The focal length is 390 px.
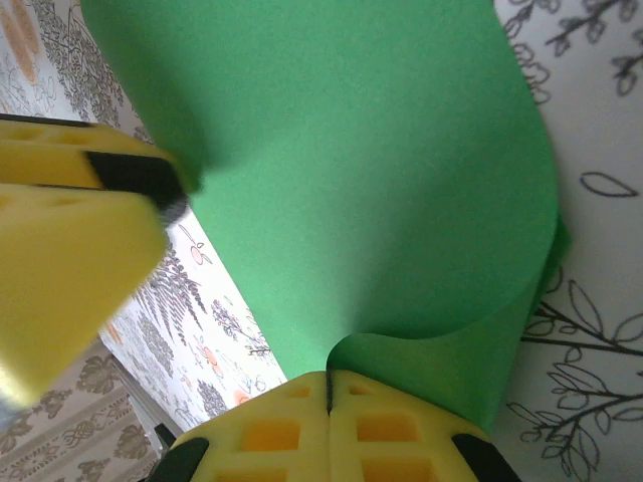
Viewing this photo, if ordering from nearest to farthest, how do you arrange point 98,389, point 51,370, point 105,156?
1. point 51,370
2. point 105,156
3. point 98,389

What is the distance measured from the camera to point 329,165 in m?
0.073

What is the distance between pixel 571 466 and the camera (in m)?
0.064

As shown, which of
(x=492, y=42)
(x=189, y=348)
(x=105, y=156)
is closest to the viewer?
(x=492, y=42)

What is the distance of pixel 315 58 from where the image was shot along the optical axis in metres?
0.065

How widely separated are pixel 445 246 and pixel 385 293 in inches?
0.74

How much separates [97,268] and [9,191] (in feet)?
0.071

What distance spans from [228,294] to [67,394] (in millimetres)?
619

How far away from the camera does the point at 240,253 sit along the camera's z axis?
11.5 cm

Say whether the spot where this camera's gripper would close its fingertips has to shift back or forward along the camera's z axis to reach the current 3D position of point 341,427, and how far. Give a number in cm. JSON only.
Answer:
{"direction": "back", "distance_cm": 2.8}

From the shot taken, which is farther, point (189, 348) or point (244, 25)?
point (189, 348)

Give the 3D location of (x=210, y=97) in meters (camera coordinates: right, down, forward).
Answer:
(-0.026, -0.033, 0.091)

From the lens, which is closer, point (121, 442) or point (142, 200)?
point (142, 200)

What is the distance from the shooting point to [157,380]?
348 mm

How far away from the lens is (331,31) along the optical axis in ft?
0.200

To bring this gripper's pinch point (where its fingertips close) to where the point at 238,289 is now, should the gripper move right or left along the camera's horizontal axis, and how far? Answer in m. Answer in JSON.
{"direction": "left", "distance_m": 0.029}

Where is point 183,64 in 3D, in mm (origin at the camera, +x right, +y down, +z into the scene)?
(-34, -42, 93)

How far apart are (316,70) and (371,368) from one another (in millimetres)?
59

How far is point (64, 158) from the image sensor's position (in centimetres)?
9.5

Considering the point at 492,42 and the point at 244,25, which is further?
the point at 244,25

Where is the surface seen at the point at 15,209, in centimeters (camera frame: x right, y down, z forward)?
(-5.3, -0.5, 6.7)

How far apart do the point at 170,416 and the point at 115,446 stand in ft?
1.212

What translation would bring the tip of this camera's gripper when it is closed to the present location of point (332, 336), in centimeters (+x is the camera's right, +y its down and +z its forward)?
(0.1, -1.2, 0.4)

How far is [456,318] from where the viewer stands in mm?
67

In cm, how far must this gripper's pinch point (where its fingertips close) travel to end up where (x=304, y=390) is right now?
1.5

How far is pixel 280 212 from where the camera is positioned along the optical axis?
0.091 metres
